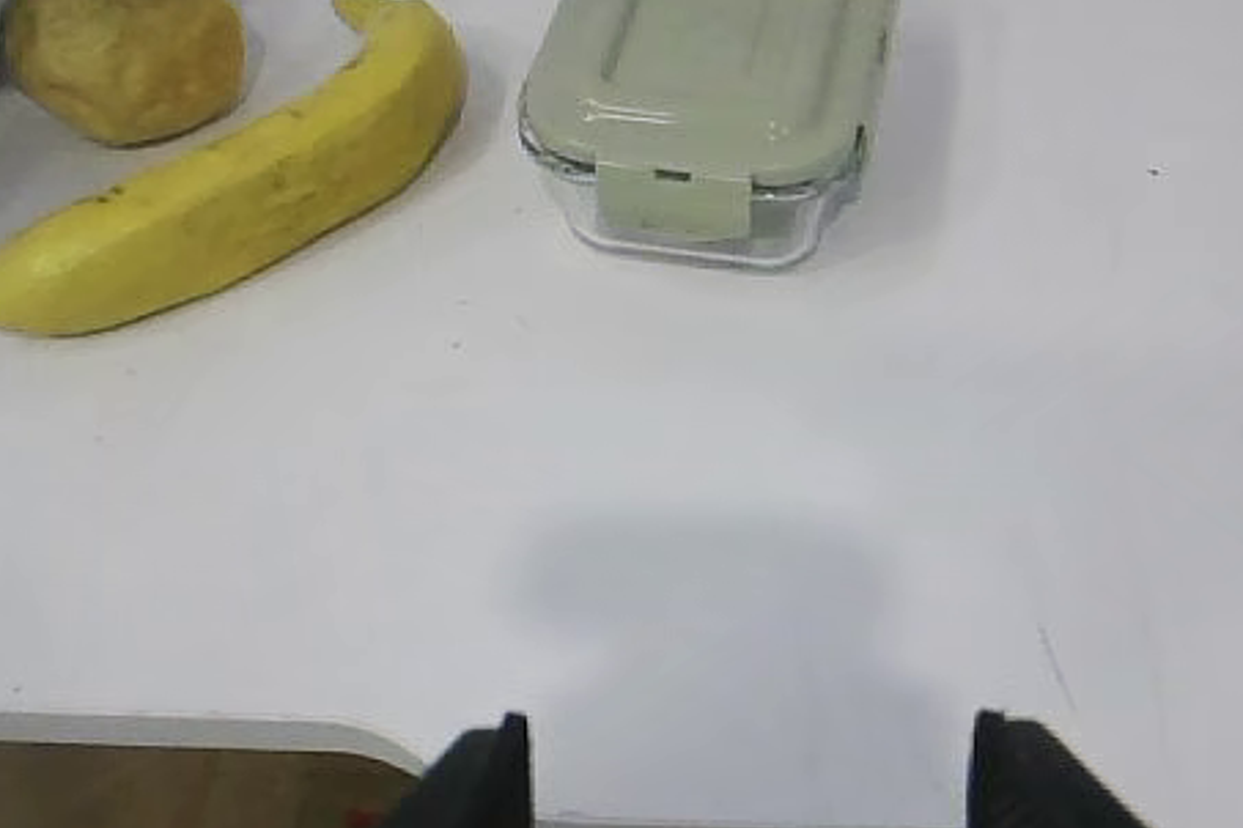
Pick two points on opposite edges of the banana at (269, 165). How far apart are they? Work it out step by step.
Real size ≈ 16.5 cm
Edges: (48, 332), (451, 29)
Size in pixels = √((451 - 48)² + (332 - 29)²) = 504 px
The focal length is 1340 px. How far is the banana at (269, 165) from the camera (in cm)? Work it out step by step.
Depth = focal length × real size / size in pixels = 1340 × 16.5 / 504 = 43.9 cm
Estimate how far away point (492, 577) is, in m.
0.366
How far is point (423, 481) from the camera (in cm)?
38.5
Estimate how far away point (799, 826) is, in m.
0.326
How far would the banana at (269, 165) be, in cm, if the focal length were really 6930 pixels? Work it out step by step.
Depth = focal length × real size / size in pixels = 6930 × 16.5 / 504 = 226.9 cm
